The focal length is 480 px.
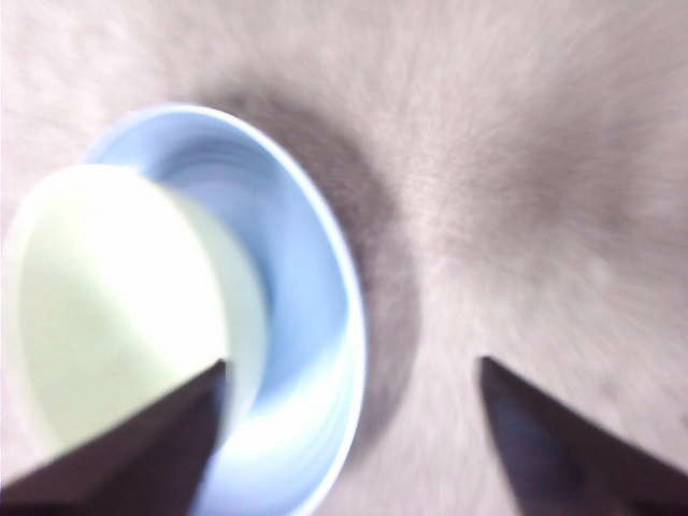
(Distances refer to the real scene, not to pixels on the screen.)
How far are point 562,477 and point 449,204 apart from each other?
0.361 ft

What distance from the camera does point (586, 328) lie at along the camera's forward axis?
6.21 inches

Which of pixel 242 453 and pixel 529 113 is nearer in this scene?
pixel 529 113

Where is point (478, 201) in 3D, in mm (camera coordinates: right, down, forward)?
(44, -19, 171)

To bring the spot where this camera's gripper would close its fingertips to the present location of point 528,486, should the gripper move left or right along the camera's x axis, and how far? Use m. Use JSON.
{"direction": "right", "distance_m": 0.033}

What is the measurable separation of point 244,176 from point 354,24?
3.05 inches

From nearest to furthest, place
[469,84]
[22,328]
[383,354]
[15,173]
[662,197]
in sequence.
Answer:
1. [662,197]
2. [469,84]
3. [383,354]
4. [22,328]
5. [15,173]

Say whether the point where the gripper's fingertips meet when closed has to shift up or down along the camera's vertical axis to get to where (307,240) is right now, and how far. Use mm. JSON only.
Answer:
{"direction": "up", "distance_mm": 36}

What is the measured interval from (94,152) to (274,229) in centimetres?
14.1

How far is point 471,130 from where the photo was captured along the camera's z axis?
170 mm

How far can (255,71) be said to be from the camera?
8.43 inches

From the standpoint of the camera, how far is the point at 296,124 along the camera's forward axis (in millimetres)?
205

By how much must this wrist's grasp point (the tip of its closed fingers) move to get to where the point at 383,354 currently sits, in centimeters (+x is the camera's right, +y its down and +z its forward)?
(1.1, 0.9, 7.0)

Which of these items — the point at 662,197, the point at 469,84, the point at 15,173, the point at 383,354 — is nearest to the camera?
the point at 662,197

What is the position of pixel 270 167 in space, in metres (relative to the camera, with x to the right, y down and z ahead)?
(-0.034, -0.037, 0.198)

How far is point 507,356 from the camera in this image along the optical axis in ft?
0.559

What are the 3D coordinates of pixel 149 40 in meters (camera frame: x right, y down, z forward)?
(-0.102, -0.109, 0.245)

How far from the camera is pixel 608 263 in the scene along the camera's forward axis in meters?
0.153

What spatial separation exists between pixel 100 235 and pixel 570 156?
0.198m

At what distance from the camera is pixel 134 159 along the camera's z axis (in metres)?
0.246

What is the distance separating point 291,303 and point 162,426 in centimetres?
11.7

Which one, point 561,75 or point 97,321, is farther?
point 97,321

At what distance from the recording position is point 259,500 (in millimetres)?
218

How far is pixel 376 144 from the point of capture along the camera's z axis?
18.7 cm

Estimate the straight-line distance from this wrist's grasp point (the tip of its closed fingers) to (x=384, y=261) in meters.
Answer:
0.073

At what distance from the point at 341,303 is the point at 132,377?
0.383 feet

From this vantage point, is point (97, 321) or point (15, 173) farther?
point (15, 173)
